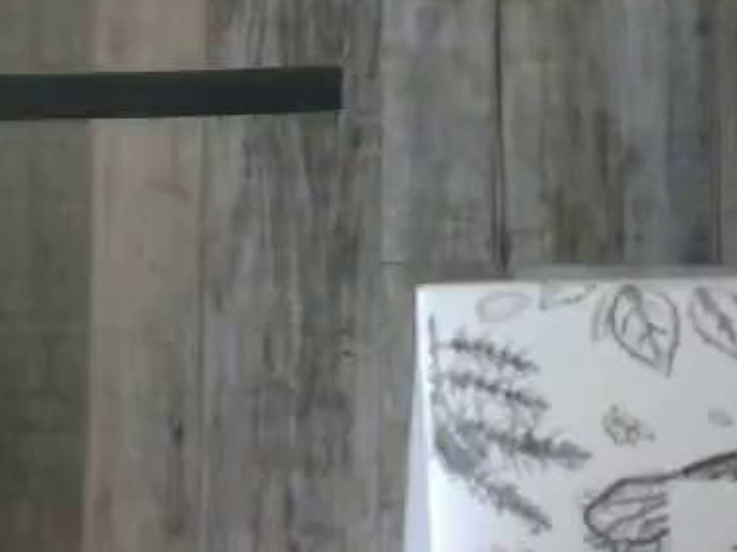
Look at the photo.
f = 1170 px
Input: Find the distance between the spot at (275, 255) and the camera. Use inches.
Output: Depth: 18.7 inches.
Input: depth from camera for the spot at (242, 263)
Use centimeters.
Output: About 47.5 centimeters.
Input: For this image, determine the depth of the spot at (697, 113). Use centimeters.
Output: Around 46.9 centimeters.
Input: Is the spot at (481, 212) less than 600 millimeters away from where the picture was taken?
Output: Yes.
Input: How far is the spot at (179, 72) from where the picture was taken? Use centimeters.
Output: Close to 48.2 centimeters.
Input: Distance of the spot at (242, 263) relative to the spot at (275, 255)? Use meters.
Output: Best guess: 0.014 meters.
